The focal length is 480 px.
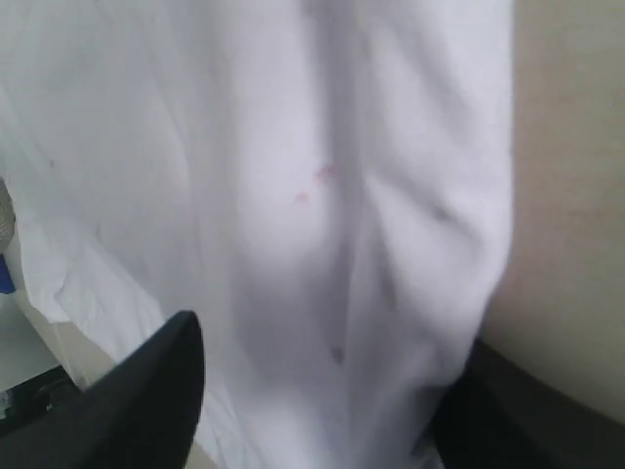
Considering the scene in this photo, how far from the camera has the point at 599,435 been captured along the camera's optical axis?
6.5 cm

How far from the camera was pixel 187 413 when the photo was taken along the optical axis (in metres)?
0.104

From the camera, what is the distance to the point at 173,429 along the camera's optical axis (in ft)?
0.312

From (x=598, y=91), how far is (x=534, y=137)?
0.038 feet

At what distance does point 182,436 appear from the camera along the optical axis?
10.0 centimetres

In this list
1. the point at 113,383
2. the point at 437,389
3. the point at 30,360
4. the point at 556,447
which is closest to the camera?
the point at 556,447

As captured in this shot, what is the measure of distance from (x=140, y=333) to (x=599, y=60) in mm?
242

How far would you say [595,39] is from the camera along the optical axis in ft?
0.236

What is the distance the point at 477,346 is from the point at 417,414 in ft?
0.078

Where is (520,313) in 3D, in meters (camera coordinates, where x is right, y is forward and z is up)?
(0.042, 0.096, -0.020)

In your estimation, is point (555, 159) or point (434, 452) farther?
point (434, 452)

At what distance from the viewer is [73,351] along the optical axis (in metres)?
0.493

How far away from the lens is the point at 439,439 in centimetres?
10.5

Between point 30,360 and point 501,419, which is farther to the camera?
point 30,360

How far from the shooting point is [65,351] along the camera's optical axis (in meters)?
0.527

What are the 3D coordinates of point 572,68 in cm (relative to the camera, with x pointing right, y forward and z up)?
(4.0, 7.5, 2.2)

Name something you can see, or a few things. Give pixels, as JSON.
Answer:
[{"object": "T-shirt", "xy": [294, 195]}]
